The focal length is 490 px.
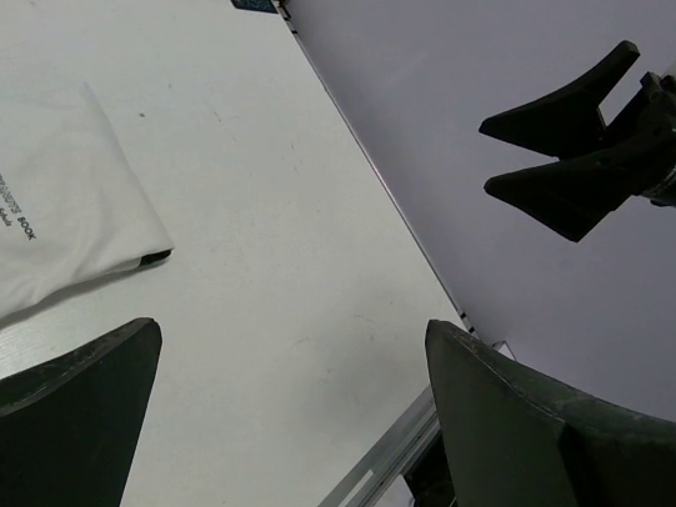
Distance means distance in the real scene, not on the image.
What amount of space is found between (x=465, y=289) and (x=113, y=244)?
647 mm

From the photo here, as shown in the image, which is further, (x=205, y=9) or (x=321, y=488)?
(x=205, y=9)

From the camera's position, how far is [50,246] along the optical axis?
1.293ft

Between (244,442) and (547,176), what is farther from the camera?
(244,442)

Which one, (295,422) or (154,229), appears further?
(295,422)

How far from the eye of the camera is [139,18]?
636mm

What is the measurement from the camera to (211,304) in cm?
52.1

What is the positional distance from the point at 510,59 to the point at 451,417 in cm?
75.8

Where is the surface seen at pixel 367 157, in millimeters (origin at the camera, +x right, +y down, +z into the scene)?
(54, -175, 918)

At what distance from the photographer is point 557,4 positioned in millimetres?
714

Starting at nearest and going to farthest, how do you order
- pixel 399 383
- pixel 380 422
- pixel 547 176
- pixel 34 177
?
pixel 547 176 → pixel 34 177 → pixel 380 422 → pixel 399 383

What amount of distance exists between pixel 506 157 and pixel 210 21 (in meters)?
0.51

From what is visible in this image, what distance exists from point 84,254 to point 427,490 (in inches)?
19.30

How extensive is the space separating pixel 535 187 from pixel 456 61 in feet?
1.68

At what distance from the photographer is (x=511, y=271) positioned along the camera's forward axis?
2.805ft

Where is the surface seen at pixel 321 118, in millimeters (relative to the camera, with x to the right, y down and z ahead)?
(-28, -225, 827)

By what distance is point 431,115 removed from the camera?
854 millimetres

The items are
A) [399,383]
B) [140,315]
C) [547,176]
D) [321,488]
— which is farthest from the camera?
[399,383]

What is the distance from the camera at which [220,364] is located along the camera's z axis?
498mm

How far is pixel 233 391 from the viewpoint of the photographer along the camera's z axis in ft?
1.62

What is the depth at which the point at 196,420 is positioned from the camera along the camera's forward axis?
45.5 cm

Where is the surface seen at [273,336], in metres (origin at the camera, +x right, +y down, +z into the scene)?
(-0.075, 0.096, 0.561)

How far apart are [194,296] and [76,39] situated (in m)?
0.33
